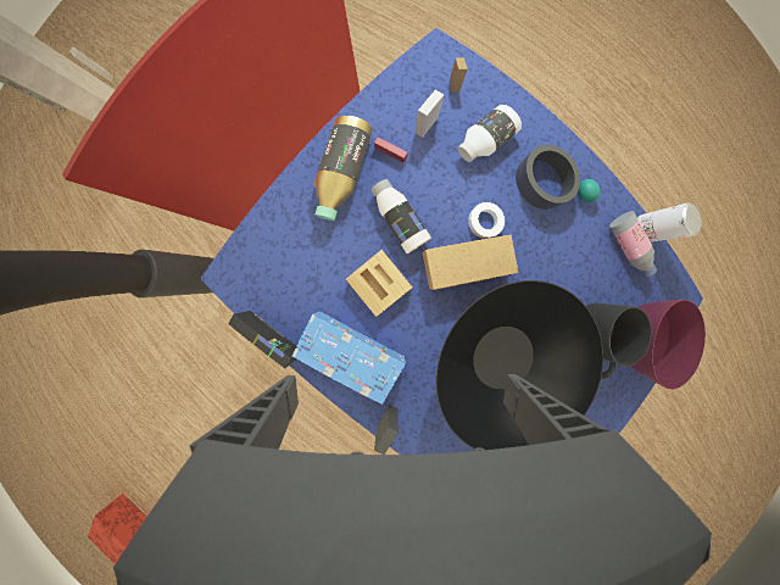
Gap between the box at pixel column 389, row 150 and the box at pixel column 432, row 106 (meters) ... 0.043
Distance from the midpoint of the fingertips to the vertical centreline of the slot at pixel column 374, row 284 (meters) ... 0.060
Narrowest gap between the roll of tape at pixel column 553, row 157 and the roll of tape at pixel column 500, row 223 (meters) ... 0.054
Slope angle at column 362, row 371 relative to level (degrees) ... 0
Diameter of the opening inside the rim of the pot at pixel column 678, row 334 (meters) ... 0.151
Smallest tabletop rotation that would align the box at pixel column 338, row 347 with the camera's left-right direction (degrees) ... 28
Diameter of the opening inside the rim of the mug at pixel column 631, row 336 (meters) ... 0.085
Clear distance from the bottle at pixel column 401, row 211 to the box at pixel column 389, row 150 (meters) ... 0.042
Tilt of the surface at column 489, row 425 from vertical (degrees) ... 36
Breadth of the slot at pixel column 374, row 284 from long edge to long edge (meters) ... 0.014
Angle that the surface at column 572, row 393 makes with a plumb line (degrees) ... 32
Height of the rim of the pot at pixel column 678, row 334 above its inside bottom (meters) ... 0.091
